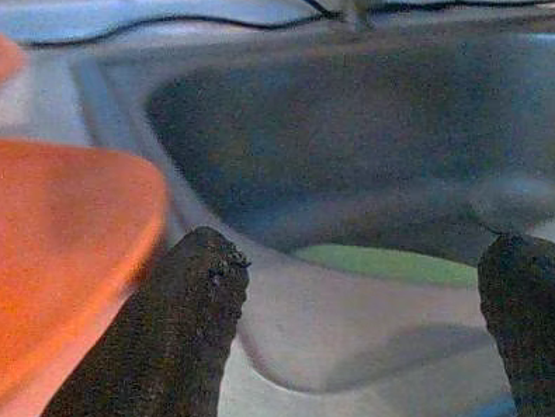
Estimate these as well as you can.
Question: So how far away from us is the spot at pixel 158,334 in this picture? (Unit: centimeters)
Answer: It's about 7.2 centimeters away.

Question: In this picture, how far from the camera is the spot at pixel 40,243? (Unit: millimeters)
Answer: Depth: 198 millimeters.

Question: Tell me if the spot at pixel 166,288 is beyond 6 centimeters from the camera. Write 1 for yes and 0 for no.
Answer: 1

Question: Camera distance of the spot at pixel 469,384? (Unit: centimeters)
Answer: About 13.5 centimeters.

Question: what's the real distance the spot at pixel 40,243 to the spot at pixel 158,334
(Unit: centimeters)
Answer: Roughly 14.2 centimeters in a straight line.

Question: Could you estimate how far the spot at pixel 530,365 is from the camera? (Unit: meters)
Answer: Estimated at 0.081 meters.

